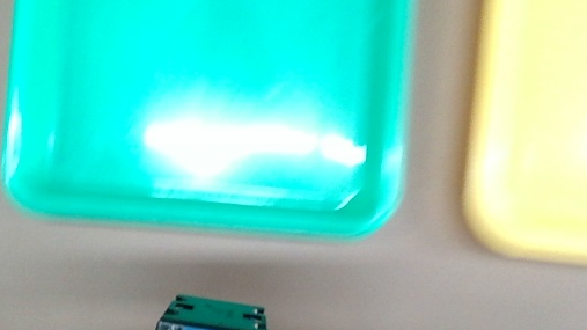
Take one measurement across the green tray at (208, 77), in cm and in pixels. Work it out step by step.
Physical span ≈ 25.4 cm
Edge pixels: (10, 58), (406, 84)
Span in pixels = √((406 - 10)² + (84 - 58)²) = 397 px
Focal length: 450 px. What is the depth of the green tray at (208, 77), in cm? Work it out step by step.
Distance from the camera = focal length × physical span / span in pixels = 450 × 25.4 / 397 = 28.8 cm
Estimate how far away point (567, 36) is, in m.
0.30
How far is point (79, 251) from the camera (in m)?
0.31
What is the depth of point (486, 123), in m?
0.30
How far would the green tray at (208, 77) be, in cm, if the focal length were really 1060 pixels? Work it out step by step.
Distance from the camera = focal length × physical span / span in pixels = 1060 × 25.4 / 397 = 67.8 cm
